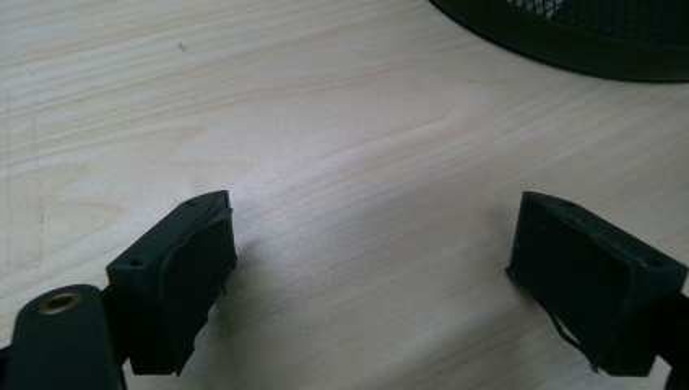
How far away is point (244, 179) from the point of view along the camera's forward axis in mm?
116

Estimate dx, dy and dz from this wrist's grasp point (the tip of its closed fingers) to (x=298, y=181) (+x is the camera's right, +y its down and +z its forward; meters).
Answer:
(-0.025, -0.012, 0.003)

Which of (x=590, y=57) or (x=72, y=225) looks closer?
(x=72, y=225)

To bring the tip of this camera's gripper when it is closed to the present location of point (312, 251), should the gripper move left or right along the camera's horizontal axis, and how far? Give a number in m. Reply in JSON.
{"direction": "left", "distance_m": 0.019}

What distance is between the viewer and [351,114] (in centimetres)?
12.9

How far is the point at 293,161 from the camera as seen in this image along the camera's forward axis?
120 mm

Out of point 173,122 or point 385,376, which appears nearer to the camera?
point 385,376

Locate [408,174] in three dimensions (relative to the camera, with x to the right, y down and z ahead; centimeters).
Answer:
(2.1, -0.7, 11.8)

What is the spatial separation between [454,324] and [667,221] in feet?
0.26

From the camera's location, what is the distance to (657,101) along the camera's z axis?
0.13 m

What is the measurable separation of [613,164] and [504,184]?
1.58 inches

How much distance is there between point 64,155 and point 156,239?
84 mm

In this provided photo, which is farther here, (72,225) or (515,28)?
(515,28)

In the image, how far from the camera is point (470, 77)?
13.8 centimetres

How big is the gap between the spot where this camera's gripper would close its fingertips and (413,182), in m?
0.02

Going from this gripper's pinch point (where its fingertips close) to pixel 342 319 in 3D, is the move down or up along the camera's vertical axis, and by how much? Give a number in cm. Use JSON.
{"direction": "down", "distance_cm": 2.7}

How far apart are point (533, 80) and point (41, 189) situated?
18.0cm

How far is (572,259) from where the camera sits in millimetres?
72

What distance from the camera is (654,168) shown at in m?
0.12

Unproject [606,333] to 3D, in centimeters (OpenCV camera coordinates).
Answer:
(4.8, 2.6, 6.4)

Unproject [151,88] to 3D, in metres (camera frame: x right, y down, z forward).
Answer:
(-0.074, -0.041, 0.134)

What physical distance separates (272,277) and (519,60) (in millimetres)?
127

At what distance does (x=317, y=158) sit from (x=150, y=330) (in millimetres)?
73

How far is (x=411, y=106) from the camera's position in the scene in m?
0.13

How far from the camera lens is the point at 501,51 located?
0.14m
